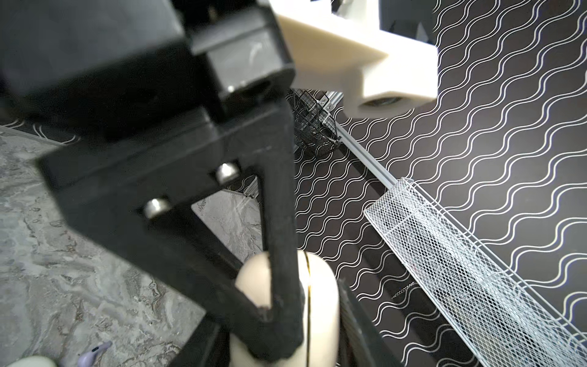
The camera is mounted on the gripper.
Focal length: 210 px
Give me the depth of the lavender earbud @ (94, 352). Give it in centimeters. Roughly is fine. Looks like 25 centimeters.
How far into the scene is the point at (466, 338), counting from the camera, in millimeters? It's 306 millimeters away.
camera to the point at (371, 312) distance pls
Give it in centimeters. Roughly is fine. 51 centimeters, roughly.
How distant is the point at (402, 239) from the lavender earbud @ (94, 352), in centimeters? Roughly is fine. Around 49 centimeters.
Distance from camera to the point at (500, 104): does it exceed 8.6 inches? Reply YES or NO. YES.
